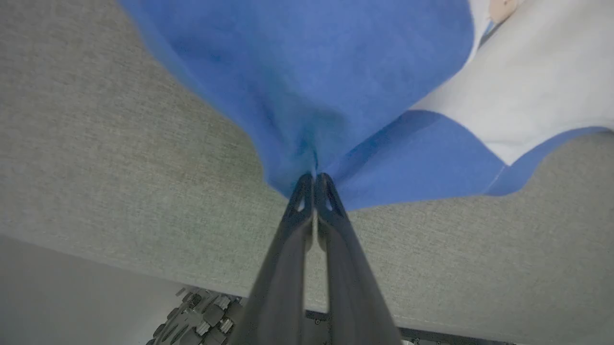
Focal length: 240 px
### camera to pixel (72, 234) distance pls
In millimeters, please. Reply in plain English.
Around 124 mm.

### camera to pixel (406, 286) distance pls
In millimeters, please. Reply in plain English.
Around 155 mm.

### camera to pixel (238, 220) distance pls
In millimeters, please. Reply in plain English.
Around 136 mm.

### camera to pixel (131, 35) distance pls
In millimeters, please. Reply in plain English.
Around 116 mm.

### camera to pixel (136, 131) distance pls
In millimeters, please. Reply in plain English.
Around 121 mm.

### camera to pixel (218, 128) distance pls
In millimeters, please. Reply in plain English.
Around 126 mm.

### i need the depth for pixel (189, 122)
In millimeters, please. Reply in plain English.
About 124 mm.

